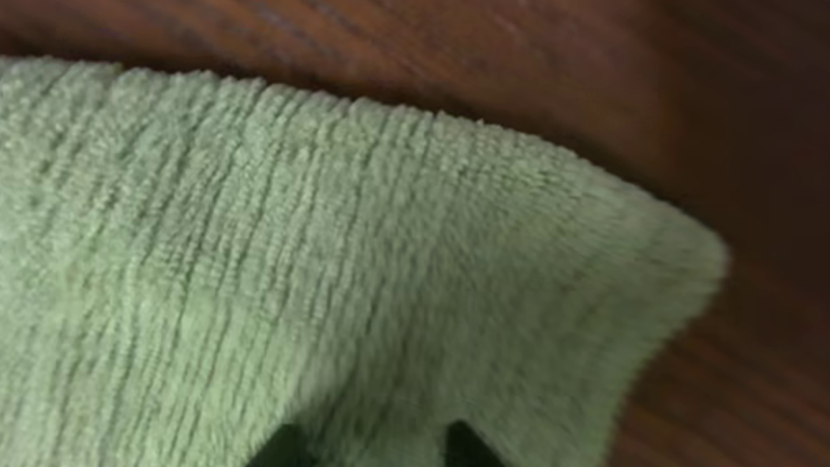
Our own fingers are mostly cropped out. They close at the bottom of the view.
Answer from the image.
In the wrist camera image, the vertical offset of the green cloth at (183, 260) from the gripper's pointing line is 3.3 centimetres up.
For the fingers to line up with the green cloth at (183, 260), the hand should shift 3.3 centimetres left.
